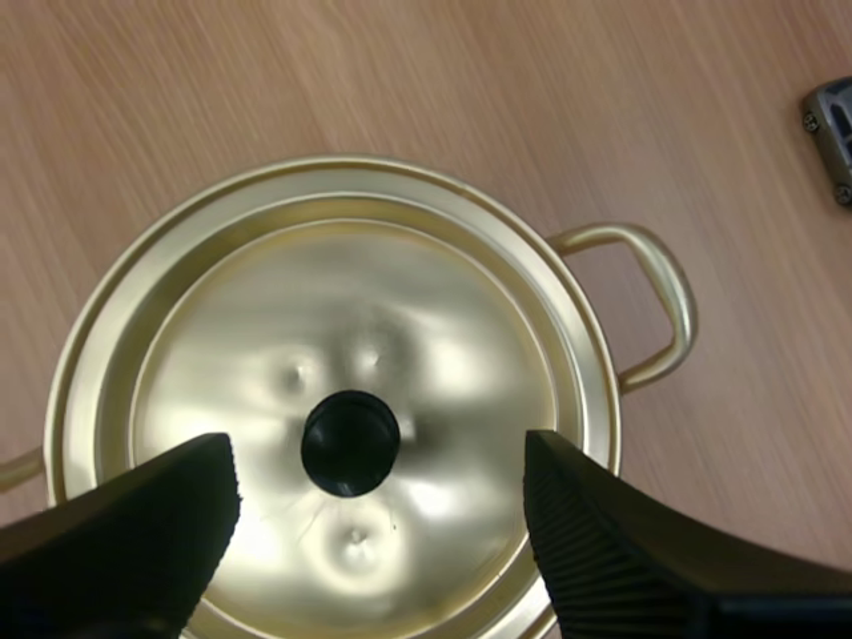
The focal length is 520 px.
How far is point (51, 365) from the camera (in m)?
0.219
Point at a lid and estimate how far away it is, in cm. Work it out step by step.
Position in the image: (324, 300)
Opposite edges: (52, 398), (613, 398)
Size in pixels = 613 − 52 = 561 px
Actual size ≈ 17.1 cm
Depth = focal length × actual size / size in pixels = 520 × 17.1 / 561 = 15.9 cm
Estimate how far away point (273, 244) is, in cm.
16.9
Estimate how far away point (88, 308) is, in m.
0.155
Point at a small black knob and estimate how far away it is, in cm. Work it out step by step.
Position in the image: (350, 442)
Opposite edges: (341, 495), (360, 391)
Size in pixels = √((360 − 341)² + (495 − 391)²) = 106 px
Actual size ≈ 2.7 cm
Depth = focal length × actual size / size in pixels = 520 × 2.7 / 106 = 13.2 cm
